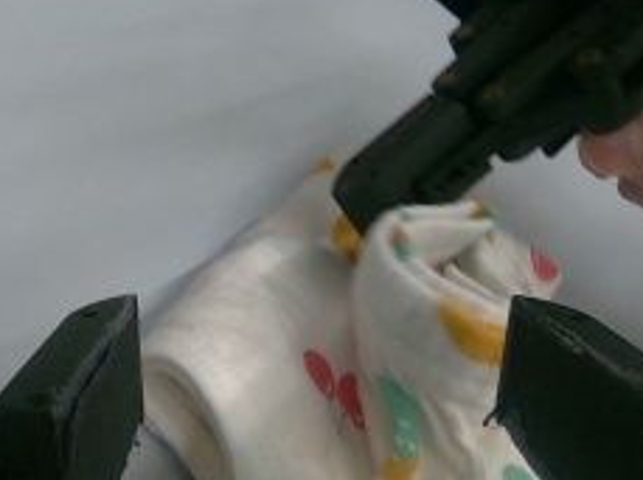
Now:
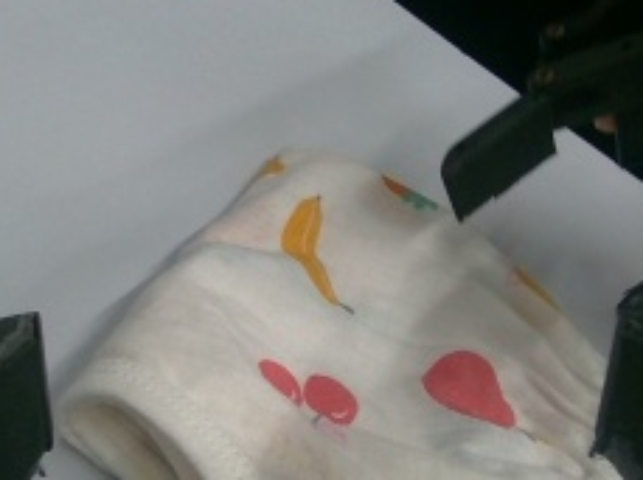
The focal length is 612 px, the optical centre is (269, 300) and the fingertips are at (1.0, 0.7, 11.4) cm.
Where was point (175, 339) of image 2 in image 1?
[230, 319]
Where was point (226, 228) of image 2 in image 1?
[282, 220]
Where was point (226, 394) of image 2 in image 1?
[268, 376]
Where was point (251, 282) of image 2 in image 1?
[303, 272]
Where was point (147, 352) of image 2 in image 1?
[204, 326]
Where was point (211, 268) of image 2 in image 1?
[268, 255]
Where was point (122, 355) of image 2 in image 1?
[181, 325]
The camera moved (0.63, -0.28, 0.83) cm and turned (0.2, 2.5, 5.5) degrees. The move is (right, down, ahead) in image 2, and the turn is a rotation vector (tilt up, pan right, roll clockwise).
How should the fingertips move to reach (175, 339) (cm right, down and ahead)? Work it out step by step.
Same point in image 1: (230, 319)
Lens distortion: small
With the camera's turn undone = (230, 319) rotated by (-0.2, -2.5, -5.5) degrees = (205, 326)
Parallax in x = 205 - 175 = 30 px
Pixels from centre = 205 - 269 = -64 px
Depth = (focal length * move right - pixels from centre * move ahead) / parallax = (612 * 0.63 - (-64) * 0.83) / 30 = (385.56 - (-53.12)) / 30 = 438.68 / 30 = 14.6 cm
Right of the camera = (x - centre x) * depth / focal length = (175 - 269) * 14.6 / 612 = -2.2 cm
Down from the camera = (y - centre y) * depth / focal length = (339 - 300) * 14.6 / 612 = 0.9 cm
Offset = (right, down, depth) - fingertips = (-2.2, 0.9, 14.6) - (1.0, 0.7, 11.4) = (-3.2, 0.2, 3.2) cm
If I closed now, would that point be between the fingertips? no
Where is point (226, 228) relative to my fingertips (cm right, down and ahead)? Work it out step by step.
Same point in image 1: (282, 220)
Lens distortion: small
With the camera's turn undone = (282, 220) rotated by (-0.2, -2.5, -5.5) degrees = (248, 223)
Parallax in x = 248 - 226 = 22 px
Pixels from centre = 248 - 269 = -21 px
Depth = (focal length * move right - pixels from centre * move ahead) / parallax = (612 * 0.63 - (-21) * 0.83) / 22 = (385.56 - (-17.43)) / 22 = 402.99 / 22 = 18.3 cm
Right of the camera = (x - centre x) * depth / focal length = (226 - 269) * 18.3 / 612 = -1.3 cm
Down from the camera = (y - centre y) * depth / focal length = (228 - 300) * 18.3 / 612 = -2.2 cm
Offset = (right, down, depth) - fingertips = (-1.3, -2.2, 18.3) - (1.0, 0.7, 11.4) = (-2.3, -2.9, 6.9) cm
If I closed now, would that point be between the fingertips? no
